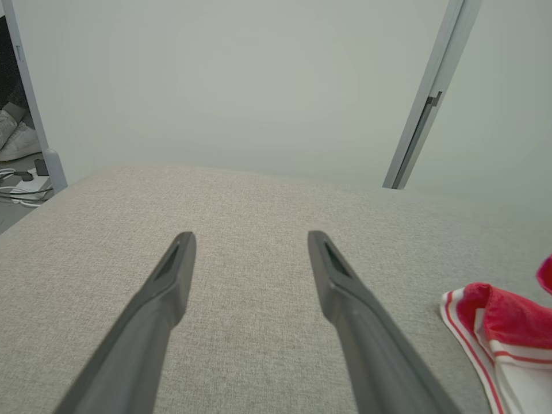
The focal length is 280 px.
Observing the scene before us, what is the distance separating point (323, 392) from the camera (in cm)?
19.6

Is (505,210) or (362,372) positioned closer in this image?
(362,372)

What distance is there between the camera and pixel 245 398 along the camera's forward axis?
0.187 meters

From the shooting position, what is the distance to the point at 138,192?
1.290 feet

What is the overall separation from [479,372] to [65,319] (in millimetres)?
324

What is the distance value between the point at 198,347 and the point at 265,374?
0.053 meters

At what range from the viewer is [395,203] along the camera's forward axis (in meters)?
0.438

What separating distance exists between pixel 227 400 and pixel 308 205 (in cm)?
26.5

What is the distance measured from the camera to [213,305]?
9.46 inches

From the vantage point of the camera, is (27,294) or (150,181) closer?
(27,294)

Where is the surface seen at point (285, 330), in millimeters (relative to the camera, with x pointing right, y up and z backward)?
(7, -99, -229)

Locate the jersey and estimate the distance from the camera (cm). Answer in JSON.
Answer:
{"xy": [522, 334], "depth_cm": 22.1}

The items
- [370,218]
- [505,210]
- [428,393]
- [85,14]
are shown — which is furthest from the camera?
[85,14]

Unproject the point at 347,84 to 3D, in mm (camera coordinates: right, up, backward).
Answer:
(163, 283, -653)

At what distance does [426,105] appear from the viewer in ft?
2.283

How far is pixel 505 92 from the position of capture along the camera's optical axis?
0.662 m

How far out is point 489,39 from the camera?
0.608 m

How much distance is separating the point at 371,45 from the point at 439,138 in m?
0.295
